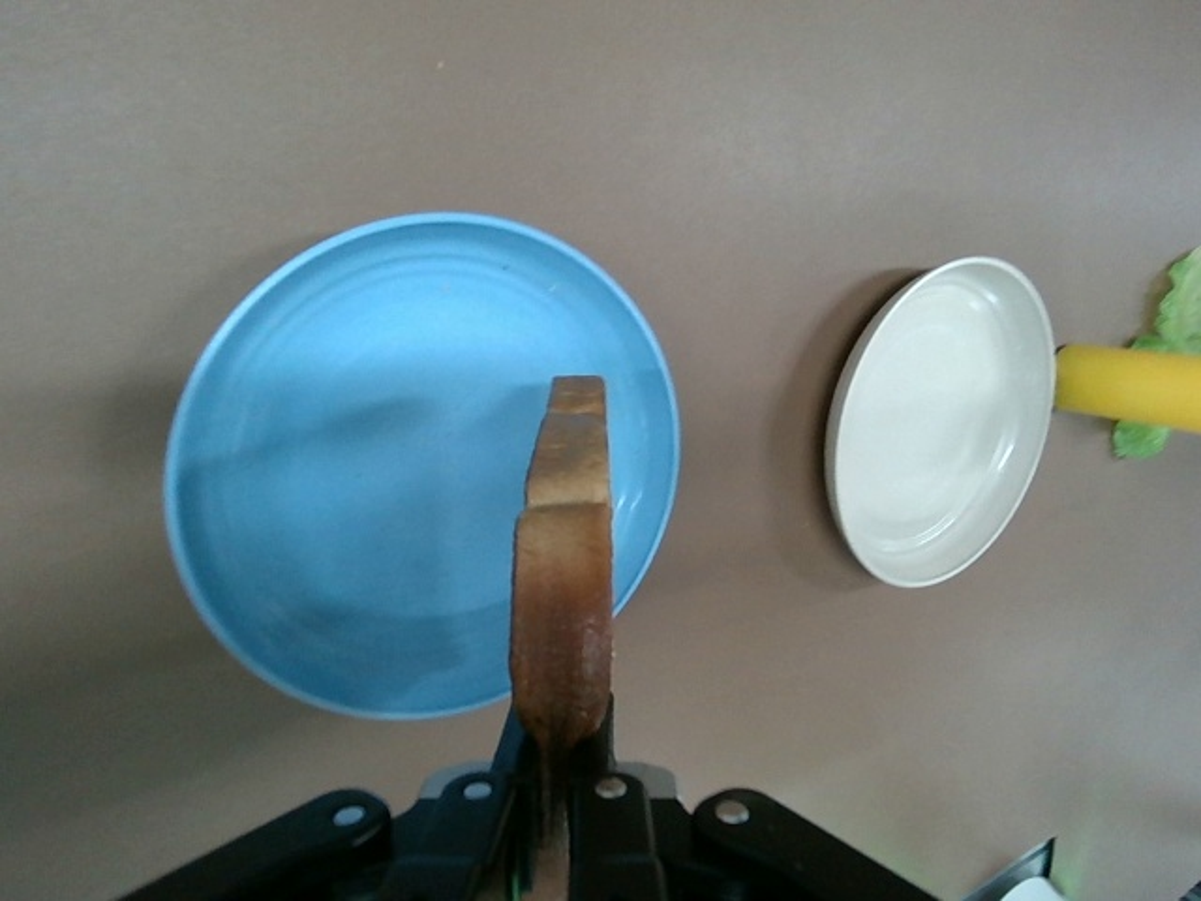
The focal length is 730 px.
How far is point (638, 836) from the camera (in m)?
0.101
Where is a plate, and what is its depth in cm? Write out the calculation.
Location: (361, 412)
Edge pixels: (205, 621), (632, 303)
Apparent span = sqrt((632 - 205)^2 + (621 - 303)^2) = 532 px
True span: about 19.7 cm
Distance = focal length * true span / apparent span = 730 * 19.7 / 532 = 27.0 cm
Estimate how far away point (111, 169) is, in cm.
22.4
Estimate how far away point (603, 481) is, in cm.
16.0
